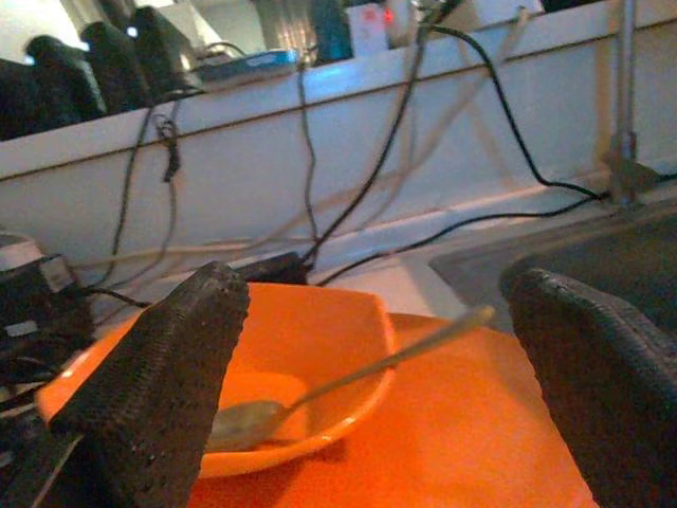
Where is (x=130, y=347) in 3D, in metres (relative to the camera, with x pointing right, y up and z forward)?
(-0.034, -0.015, 0.068)

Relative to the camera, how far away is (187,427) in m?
0.071

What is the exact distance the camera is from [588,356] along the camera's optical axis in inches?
2.82

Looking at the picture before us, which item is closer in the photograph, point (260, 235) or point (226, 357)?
point (226, 357)

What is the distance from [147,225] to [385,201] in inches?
11.61

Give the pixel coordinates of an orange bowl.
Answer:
(307,339)

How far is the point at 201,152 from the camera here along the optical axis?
19.50 inches

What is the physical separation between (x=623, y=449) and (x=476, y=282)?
382 mm

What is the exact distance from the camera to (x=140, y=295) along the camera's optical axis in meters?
0.530

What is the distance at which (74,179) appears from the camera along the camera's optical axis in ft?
1.627

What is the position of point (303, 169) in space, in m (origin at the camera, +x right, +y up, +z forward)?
(-0.047, 0.101, 0.508)

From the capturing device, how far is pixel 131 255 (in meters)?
0.522

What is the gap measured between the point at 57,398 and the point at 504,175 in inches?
20.31

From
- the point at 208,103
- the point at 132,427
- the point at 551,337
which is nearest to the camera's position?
the point at 132,427

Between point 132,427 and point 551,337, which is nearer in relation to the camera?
point 132,427

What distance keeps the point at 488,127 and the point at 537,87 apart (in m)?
0.075

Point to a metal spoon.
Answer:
(349, 376)

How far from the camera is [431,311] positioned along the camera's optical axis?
1.318 ft

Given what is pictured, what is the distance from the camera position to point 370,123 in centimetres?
50.1
